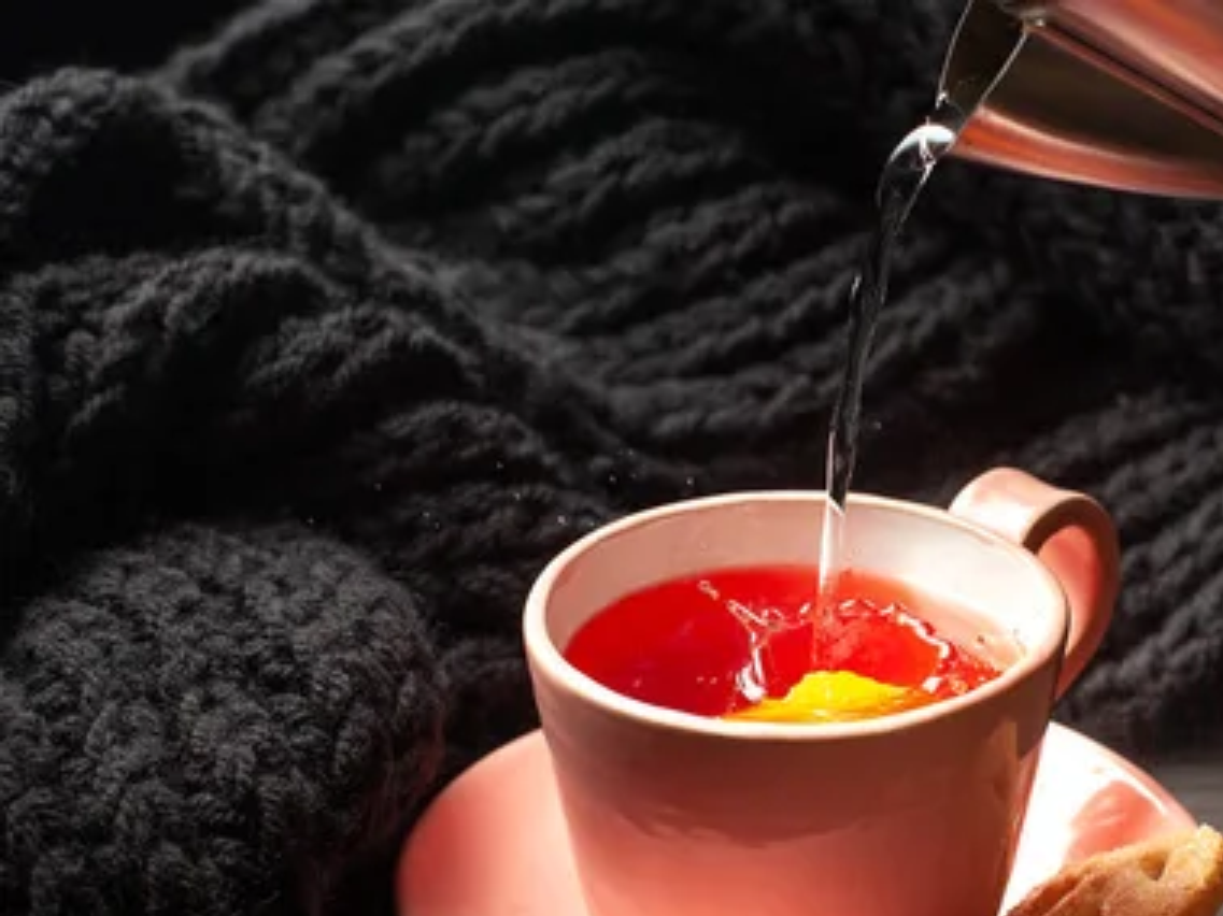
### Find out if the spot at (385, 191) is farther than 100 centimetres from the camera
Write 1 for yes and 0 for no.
0

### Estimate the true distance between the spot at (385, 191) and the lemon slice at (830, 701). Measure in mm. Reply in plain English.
The distance separating the spot at (385, 191) and the lemon slice at (830, 701) is roughly 214 millimetres.

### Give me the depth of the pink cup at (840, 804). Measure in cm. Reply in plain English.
The range from the camera to the pink cup at (840, 804) is 51.5 centimetres.

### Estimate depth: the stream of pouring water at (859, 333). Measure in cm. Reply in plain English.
Looking through the camera, the stream of pouring water at (859, 333) is about 57.5 centimetres away.

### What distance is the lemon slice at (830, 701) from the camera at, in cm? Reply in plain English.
The lemon slice at (830, 701) is at a depth of 53.7 centimetres.

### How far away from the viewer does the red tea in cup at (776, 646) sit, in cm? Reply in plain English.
From the lens, the red tea in cup at (776, 646) is about 57.2 centimetres away.

